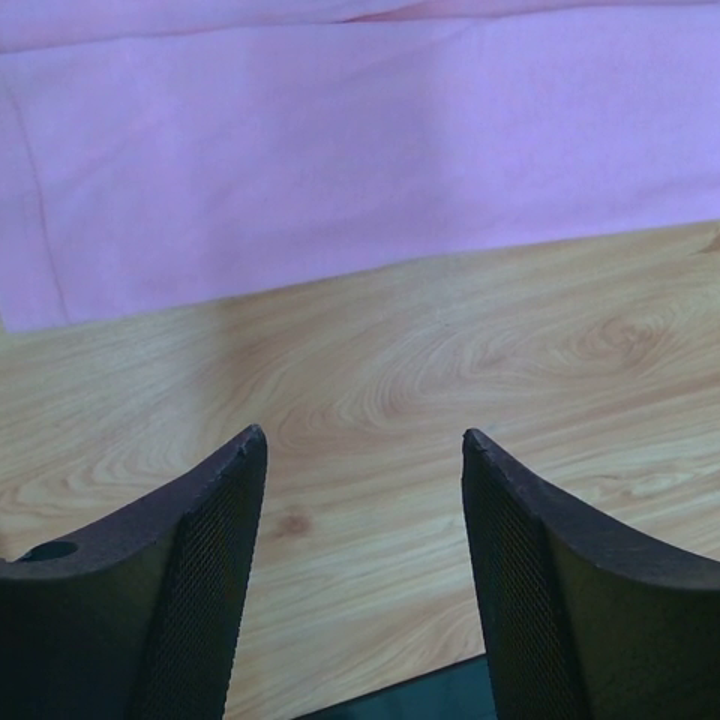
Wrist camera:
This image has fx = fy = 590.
(1) Relative to the hand, does the pink cloth located at (x=168, y=153) fall on the left or right?
Solution: left
